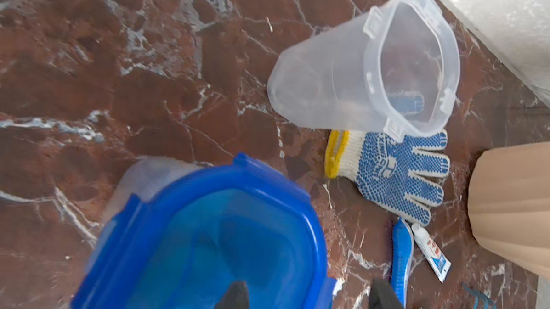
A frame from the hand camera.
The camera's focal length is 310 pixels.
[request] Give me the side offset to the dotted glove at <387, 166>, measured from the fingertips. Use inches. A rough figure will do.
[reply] 4 to the right
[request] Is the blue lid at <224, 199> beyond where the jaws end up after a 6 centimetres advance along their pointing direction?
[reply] no
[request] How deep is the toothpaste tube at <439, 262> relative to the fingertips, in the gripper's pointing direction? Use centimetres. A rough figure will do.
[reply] 23
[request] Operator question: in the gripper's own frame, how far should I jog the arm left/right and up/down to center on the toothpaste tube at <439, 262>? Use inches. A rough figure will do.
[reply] 7 to the right and 10 down
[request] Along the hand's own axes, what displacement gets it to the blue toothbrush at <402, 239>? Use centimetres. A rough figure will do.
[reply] 11 to the right, 20 down and 21 forward
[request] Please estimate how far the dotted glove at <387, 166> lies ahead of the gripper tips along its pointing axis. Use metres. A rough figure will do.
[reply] 0.24
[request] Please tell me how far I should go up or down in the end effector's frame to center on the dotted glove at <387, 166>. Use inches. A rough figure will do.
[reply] 5 down
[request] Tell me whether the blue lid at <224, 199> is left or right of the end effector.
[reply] left
